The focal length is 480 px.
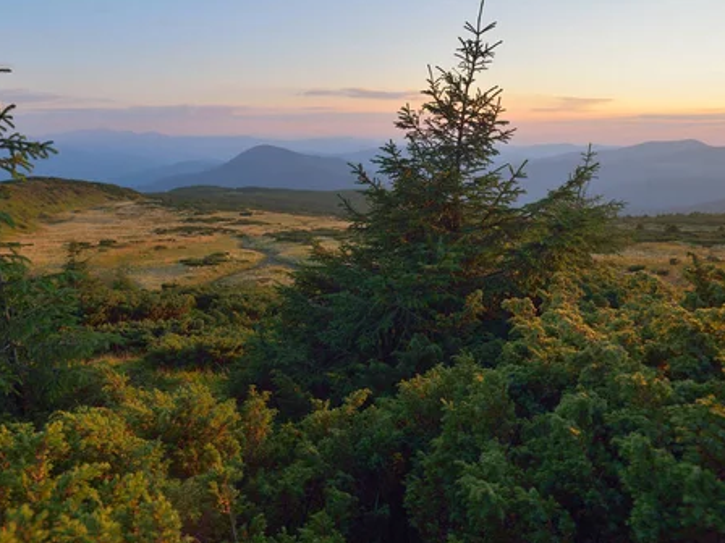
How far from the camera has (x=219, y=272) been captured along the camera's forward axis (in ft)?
118

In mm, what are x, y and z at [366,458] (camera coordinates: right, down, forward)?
(34, 2401, 6110)

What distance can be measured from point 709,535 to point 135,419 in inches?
249

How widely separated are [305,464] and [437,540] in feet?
6.44

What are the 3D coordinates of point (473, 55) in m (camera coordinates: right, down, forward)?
(2.48, -4.93, 11.33)

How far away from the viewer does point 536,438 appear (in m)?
4.84

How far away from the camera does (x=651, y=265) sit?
986 inches

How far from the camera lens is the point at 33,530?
2.71 m

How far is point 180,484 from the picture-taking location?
16.6 ft

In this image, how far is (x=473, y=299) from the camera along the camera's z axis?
940cm

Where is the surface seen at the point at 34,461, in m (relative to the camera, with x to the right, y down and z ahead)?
(-3.12, 1.81, 4.20)

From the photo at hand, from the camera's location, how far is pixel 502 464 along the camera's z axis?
4207 millimetres

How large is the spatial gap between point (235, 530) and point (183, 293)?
23.4m

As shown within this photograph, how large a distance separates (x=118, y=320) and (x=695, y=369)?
2090 cm

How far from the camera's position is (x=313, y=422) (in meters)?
6.93

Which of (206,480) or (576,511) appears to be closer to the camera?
(576,511)

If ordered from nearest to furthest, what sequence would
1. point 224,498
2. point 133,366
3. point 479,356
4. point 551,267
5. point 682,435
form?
point 682,435 < point 224,498 < point 479,356 < point 551,267 < point 133,366

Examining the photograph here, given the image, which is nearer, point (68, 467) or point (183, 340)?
point (68, 467)

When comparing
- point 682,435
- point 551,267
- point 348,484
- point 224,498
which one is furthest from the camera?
point 551,267

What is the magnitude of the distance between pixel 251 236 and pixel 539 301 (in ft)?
166

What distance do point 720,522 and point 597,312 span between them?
17.4ft

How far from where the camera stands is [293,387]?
9645 mm

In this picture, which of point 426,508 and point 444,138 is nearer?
point 426,508
